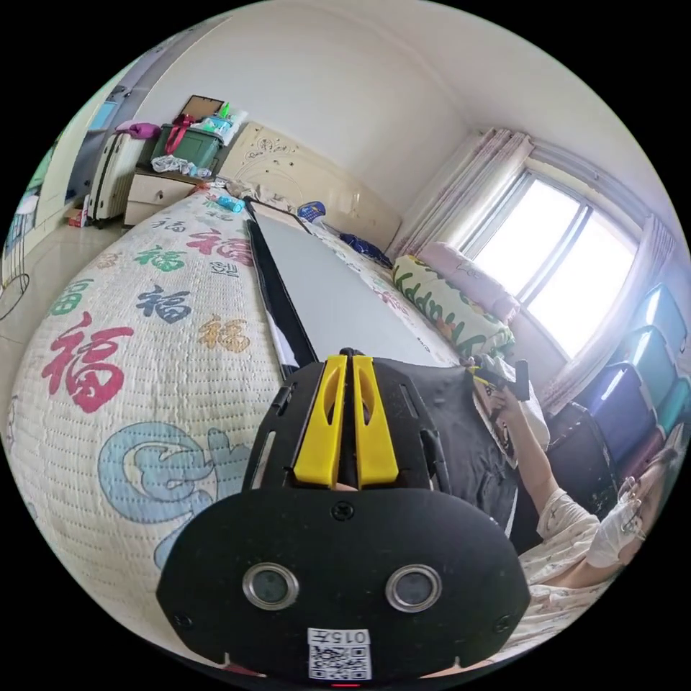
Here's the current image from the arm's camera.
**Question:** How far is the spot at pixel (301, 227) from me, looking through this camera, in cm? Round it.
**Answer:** The z-distance from the camera to the spot at pixel (301, 227) is 231 centimeters.

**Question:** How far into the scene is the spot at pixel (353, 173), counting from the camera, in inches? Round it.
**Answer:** The range from the camera to the spot at pixel (353, 173) is 115 inches.

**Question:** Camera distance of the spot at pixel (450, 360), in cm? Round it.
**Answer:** The spot at pixel (450, 360) appears at a camera distance of 173 centimeters.

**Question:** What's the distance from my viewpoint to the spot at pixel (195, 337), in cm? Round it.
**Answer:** From the lens, the spot at pixel (195, 337) is about 44 centimeters away.

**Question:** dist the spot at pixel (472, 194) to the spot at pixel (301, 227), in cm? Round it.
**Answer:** The 3D distance between the spot at pixel (472, 194) and the spot at pixel (301, 227) comes to 353 centimeters.

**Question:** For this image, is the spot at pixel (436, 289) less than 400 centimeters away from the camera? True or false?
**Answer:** true

